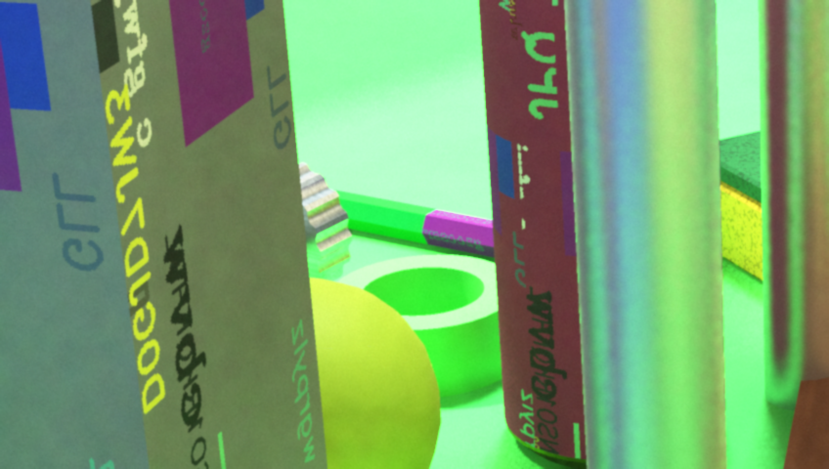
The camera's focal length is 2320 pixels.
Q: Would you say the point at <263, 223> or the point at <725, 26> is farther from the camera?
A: the point at <725, 26>
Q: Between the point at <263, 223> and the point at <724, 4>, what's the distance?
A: approx. 49.0 cm
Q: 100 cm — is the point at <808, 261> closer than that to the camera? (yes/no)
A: yes
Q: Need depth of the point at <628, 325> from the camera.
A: approx. 30.5 cm
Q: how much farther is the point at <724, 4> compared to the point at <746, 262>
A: approx. 25.1 cm
